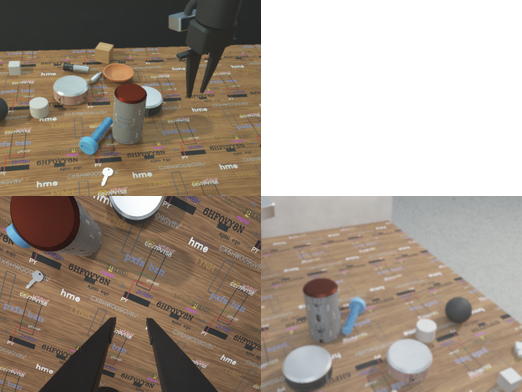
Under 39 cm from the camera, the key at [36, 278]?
Yes
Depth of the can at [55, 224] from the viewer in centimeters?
13.1 cm
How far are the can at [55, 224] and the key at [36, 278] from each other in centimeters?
17.2 cm
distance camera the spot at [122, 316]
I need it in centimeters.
28.2 cm
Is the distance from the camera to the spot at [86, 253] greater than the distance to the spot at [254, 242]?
No
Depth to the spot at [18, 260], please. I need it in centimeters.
25.5 cm
